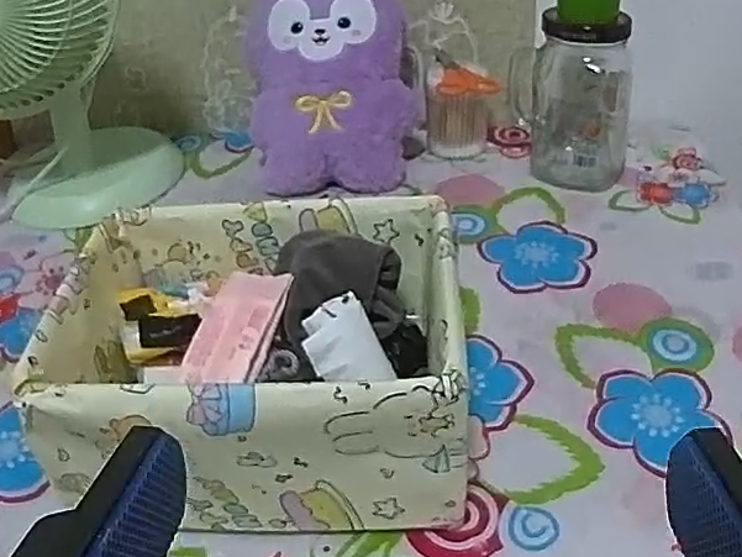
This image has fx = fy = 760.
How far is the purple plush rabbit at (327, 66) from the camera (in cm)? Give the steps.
Real size ≈ 12.3 cm
Edges: (253, 71), (398, 62)
Apparent size = √((398 − 253)² + (71 − 62)²) = 145 px
Depth = focal length × real size / apparent size = 760 × 12.3 / 145 = 64.5 cm
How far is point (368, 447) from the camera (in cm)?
30.4
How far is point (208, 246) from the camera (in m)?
0.42
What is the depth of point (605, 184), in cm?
62.3
